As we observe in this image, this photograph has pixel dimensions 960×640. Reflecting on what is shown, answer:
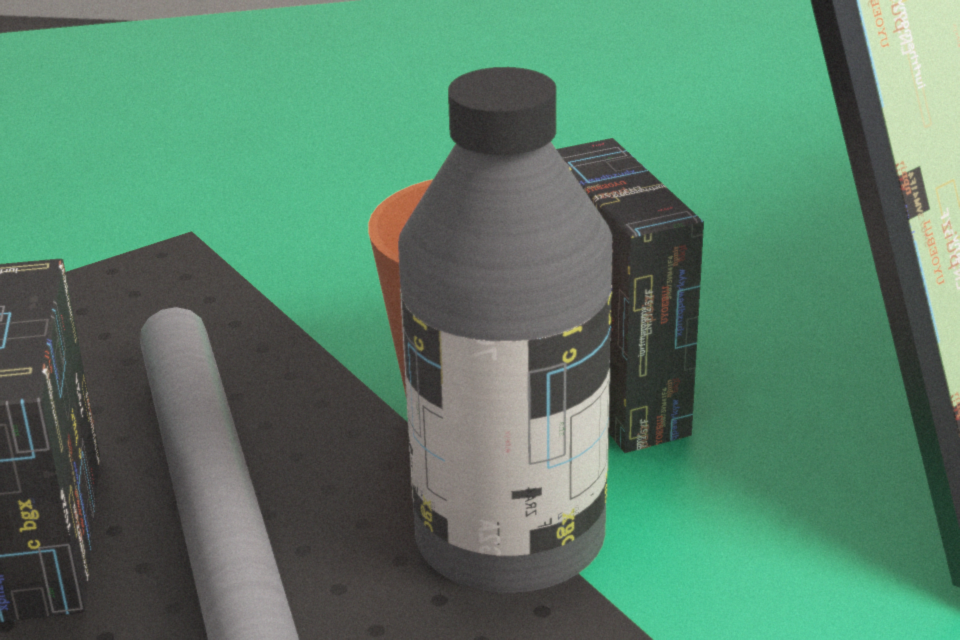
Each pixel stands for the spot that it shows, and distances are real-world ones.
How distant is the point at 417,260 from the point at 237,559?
0.347 ft

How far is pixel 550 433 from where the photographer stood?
46.8 cm

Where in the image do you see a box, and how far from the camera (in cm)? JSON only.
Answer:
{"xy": [646, 294], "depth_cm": 52.7}

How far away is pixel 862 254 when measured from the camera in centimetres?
67.3

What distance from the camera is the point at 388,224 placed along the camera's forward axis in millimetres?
554

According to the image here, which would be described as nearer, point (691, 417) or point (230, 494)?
point (230, 494)

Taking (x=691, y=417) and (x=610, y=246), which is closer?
(x=610, y=246)

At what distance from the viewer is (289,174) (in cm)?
74.8

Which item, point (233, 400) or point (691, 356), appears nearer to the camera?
point (691, 356)

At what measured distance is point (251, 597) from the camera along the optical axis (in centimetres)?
46.1

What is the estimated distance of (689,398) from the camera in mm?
557

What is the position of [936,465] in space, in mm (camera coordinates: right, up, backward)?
(136, -43, -475)

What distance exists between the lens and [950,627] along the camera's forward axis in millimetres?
483

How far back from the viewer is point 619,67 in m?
0.84

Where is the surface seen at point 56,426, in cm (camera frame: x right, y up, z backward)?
(-12.5, -3.1, -47.3)

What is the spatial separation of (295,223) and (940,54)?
0.33 m

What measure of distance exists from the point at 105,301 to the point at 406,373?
214 millimetres

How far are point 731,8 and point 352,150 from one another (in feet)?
0.88
